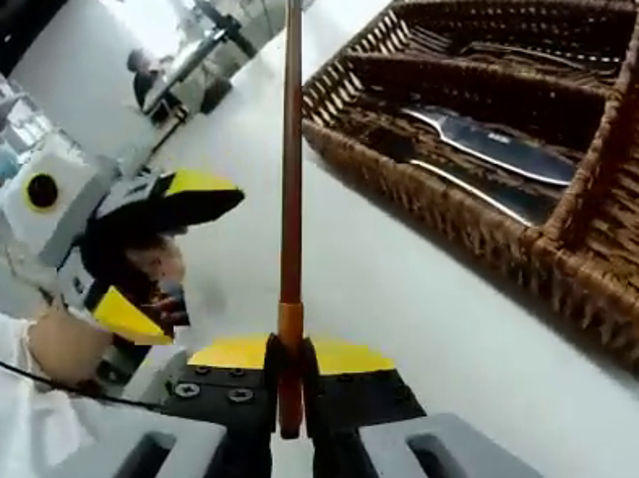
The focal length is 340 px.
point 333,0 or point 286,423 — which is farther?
point 333,0

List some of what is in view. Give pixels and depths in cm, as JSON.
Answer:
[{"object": "table", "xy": [427, 297], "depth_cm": 17.4}]

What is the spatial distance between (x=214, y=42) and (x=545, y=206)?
34.25 inches

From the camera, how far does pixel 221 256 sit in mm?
319

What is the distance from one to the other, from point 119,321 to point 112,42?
13.610 feet

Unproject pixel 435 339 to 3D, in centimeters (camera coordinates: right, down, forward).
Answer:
(5.8, 5.1, 15.9)

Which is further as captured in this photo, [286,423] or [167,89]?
[167,89]

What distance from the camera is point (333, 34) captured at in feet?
1.57

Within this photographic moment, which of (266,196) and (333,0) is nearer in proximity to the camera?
(266,196)

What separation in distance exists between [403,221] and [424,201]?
1.56 inches

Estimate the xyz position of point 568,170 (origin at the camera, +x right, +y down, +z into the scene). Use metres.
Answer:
(0.129, -0.029, 0.140)

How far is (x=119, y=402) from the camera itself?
0.964 feet

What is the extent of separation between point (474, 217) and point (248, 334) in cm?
17.5

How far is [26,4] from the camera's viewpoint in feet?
6.67

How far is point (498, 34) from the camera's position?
0.694ft

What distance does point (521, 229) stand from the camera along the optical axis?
107 millimetres

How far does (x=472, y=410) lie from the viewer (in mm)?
128

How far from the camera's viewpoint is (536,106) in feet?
0.49
